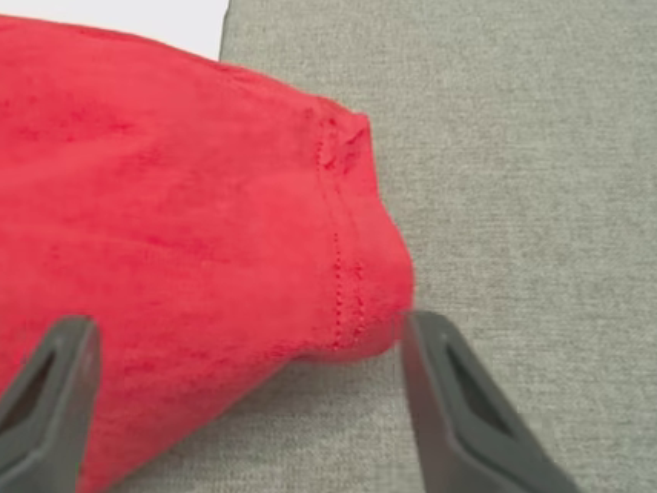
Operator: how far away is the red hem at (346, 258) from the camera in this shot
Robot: roughly 18 cm
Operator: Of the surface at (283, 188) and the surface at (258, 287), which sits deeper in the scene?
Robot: the surface at (283, 188)
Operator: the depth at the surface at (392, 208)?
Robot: roughly 23 cm
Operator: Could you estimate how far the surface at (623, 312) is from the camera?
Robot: roughly 20 cm
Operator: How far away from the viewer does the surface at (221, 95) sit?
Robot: roughly 21 cm
